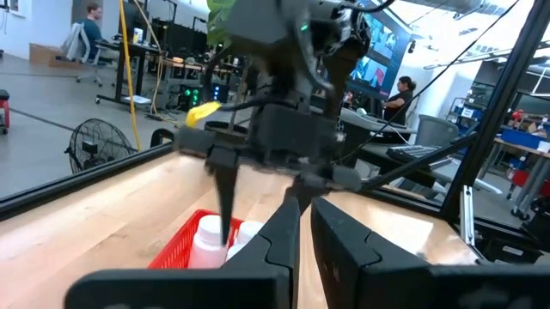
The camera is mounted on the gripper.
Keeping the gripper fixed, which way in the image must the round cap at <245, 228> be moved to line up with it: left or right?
right

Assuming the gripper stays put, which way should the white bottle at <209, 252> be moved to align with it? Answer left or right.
right

